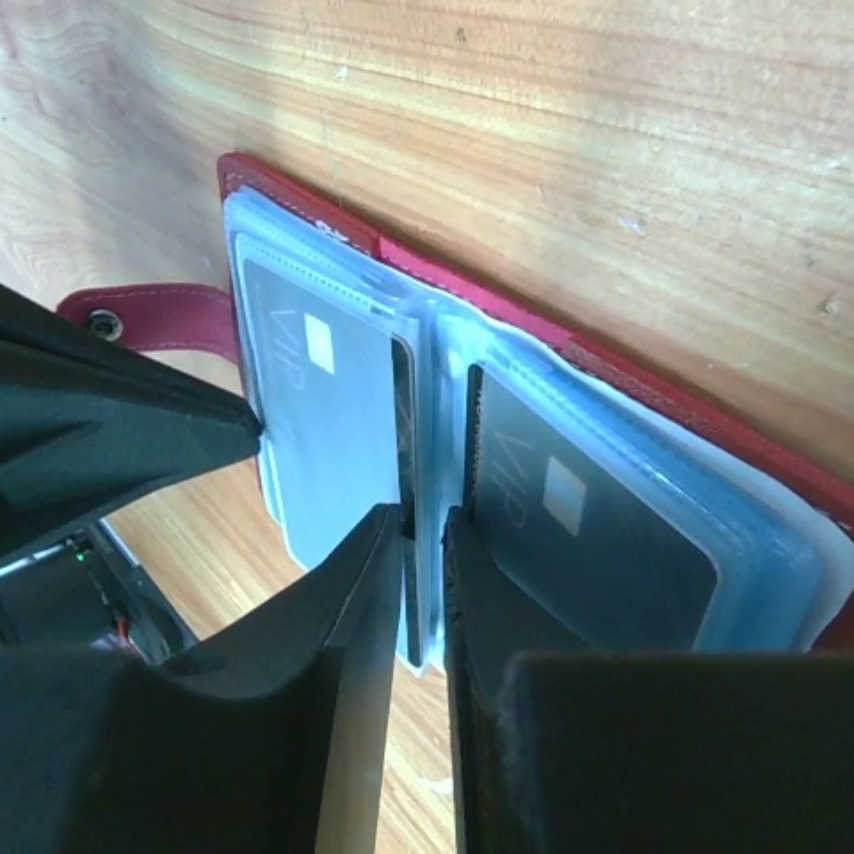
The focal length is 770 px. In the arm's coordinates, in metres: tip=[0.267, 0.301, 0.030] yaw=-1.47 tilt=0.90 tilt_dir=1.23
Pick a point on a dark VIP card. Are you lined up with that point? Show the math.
Dark VIP card: pixel (584, 547)
Spot straight below the gripper: (428, 517)
Gap right in the picture ≈ 0.039 m
Gap up in the picture ≈ 0.016 m, after correcting for the viewing angle (in raw pixels, the point is below the landing spot)
Picture right, in the arm's axes = (cos(yaw), sin(yaw)) = (cos(-1.47), sin(-1.47)) = (0.101, -0.995)
Picture up, in the arm's axes = (-sin(yaw), cos(yaw)) = (0.995, 0.101)
Move = gap right * picture right + gap up * picture up = 0.039 * (0.101, -0.995) + 0.016 * (0.995, 0.101) = (0.020, -0.037) m
New position = tip + move = (0.267, 0.301) + (0.020, -0.037) = (0.287, 0.264) m
Distance to move = sqrt(0.020^2 + (-0.037)^2) = 0.042 m
Lined up (within 0.02 m)? 0.042 >= 0.02, so no
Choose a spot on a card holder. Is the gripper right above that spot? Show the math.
Card holder: pixel (735, 493)
Spot straight below the gripper: (428, 517)
Gap right in the picture ≈ 0.058 m
Gap up in the picture ≈ 0.034 m
Picture right, in the arm's axes = (cos(yaw), sin(yaw)) = (cos(-1.47), sin(-1.47)) = (0.101, -0.995)
Picture up, in the arm's axes = (-sin(yaw), cos(yaw)) = (0.995, 0.101)
Move = gap right * picture right + gap up * picture up = 0.058 * (0.101, -0.995) + 0.034 * (0.995, 0.101) = (0.040, -0.054) m
New position = tip + move = (0.267, 0.301) + (0.040, -0.054) = (0.307, 0.247) m
Distance to move = sqrt(0.040^2 + (-0.054)^2) = 0.067 m
Lined up (within 0.02 m)? 0.067 >= 0.02, so no
